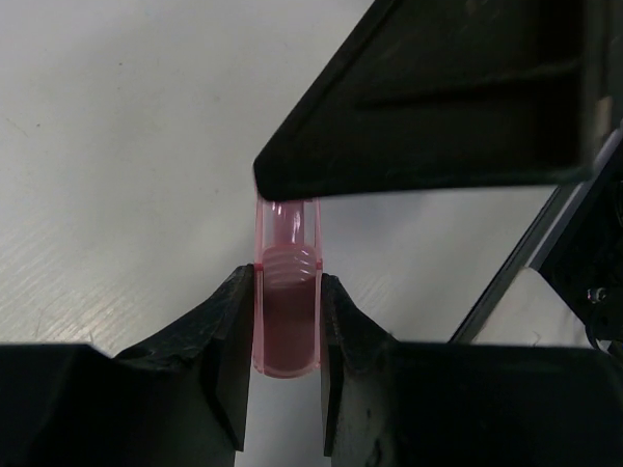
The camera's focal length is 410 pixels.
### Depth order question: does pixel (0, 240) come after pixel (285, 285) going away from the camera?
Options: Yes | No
Yes

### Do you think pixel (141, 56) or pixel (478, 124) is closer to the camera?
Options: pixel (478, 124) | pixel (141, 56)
pixel (478, 124)

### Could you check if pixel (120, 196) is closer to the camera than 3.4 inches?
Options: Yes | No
No

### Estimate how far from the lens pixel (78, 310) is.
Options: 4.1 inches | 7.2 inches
7.2 inches

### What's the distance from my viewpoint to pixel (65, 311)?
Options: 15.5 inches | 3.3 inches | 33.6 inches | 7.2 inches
7.2 inches

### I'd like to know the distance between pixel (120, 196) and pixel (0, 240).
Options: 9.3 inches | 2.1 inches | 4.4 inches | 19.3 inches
2.1 inches

